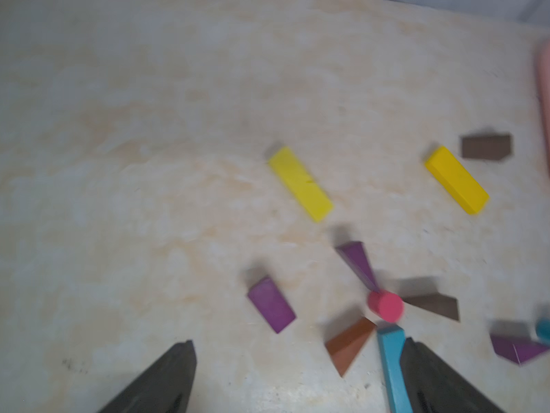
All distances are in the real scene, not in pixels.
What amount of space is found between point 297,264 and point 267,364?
0.109 metres

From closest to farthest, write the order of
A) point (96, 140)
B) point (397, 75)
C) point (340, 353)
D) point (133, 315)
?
point (340, 353) < point (133, 315) < point (96, 140) < point (397, 75)

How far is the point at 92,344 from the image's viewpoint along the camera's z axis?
0.812 ft

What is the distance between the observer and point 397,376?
0.802ft

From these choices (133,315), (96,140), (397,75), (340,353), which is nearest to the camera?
(340,353)

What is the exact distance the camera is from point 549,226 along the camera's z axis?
0.294m

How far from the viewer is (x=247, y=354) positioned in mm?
253

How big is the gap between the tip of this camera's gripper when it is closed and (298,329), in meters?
0.185

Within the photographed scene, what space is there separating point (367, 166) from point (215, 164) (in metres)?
0.188

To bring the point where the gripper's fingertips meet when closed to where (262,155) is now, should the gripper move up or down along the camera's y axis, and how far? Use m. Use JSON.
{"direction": "up", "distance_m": 0.112}

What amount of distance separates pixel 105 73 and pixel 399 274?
411mm

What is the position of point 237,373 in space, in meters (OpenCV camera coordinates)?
(-0.041, 0.172, 0.250)

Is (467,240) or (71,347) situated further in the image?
(467,240)

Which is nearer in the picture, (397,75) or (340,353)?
(340,353)

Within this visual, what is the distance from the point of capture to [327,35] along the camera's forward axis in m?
0.310

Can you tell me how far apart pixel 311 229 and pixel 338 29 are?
252mm

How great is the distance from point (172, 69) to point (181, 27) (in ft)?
0.170

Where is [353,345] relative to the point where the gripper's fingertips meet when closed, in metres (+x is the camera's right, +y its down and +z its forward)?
(0.076, 0.083, 0.141)

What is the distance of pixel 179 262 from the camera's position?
26.3 centimetres

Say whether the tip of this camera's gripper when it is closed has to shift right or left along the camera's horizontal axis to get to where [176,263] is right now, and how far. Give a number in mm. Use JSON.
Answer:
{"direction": "left", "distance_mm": 115}

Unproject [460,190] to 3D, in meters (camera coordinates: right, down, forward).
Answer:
(0.234, -0.019, 0.276)

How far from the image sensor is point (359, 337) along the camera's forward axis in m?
0.236

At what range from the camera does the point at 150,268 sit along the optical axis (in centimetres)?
26.0

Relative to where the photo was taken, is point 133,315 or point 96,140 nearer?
point 133,315

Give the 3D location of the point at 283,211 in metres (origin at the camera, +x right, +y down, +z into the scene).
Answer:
(0.012, 0.007, 0.277)

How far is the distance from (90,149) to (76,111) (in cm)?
4.4

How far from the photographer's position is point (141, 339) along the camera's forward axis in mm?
250
